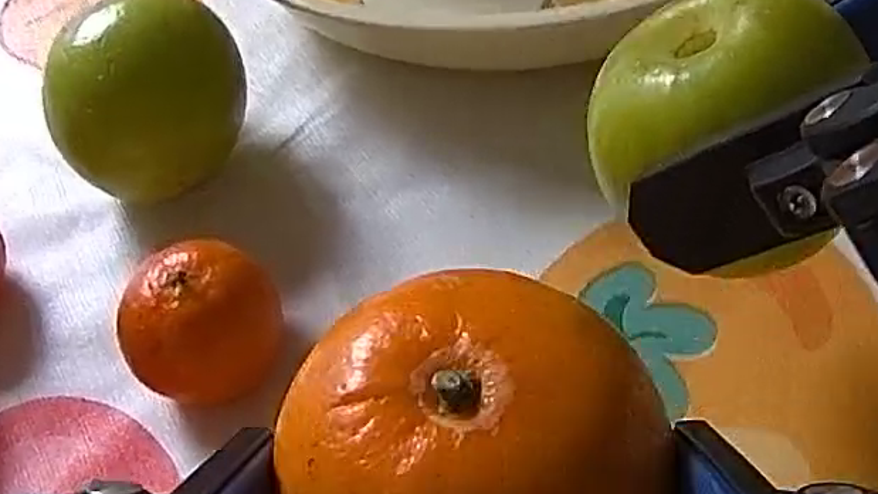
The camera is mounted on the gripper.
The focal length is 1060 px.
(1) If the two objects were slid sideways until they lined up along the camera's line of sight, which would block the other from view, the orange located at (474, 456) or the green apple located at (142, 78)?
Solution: The orange.
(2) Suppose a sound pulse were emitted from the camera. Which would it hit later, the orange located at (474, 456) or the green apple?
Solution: The green apple.
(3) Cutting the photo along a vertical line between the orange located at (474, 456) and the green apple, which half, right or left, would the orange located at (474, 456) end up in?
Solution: Right.
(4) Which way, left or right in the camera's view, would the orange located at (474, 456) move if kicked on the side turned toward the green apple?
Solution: Right.
